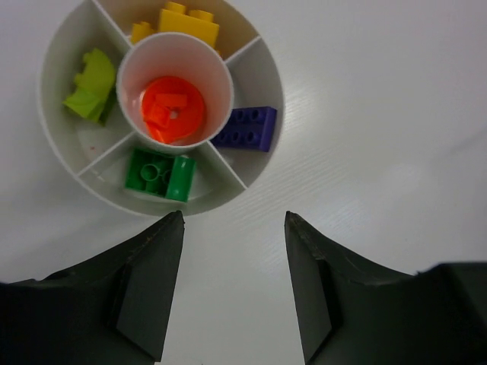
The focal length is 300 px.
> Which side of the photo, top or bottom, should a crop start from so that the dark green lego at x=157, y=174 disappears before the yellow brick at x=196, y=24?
bottom
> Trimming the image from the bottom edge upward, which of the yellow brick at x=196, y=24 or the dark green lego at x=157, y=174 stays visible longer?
the yellow brick
